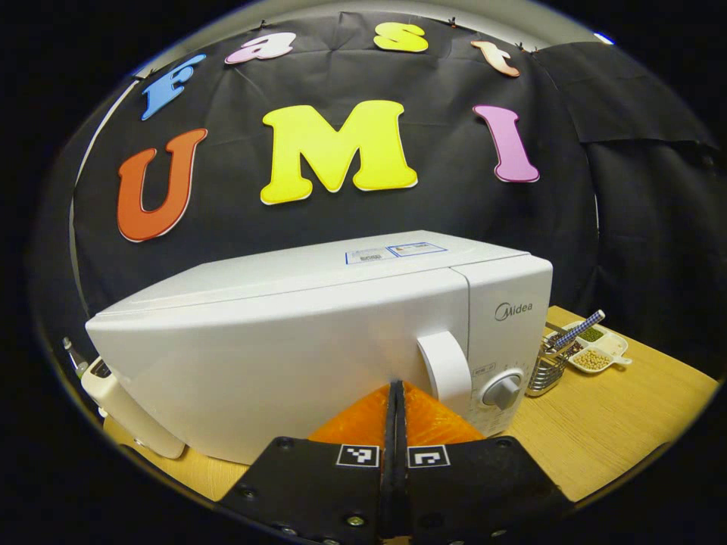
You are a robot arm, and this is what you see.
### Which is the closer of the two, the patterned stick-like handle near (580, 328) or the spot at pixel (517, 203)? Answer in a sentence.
In the depth comparison of the patterned stick-like handle near (580, 328) and the spot at pixel (517, 203), the closer one is the patterned stick-like handle near (580, 328).

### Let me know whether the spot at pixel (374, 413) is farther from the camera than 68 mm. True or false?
true

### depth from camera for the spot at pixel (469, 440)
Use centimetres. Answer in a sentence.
From where the picture was taken, the spot at pixel (469, 440) is about 6.8 cm away.

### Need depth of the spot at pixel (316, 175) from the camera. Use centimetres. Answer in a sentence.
Measured from the camera, the spot at pixel (316, 175) is 46.6 cm away.

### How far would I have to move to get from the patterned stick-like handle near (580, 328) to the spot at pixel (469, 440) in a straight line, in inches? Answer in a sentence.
Going straight from the patterned stick-like handle near (580, 328) to the spot at pixel (469, 440) covers 9.9 in.

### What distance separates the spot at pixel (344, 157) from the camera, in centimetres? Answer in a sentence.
The distance from the camera to the spot at pixel (344, 157) is 46.9 cm.

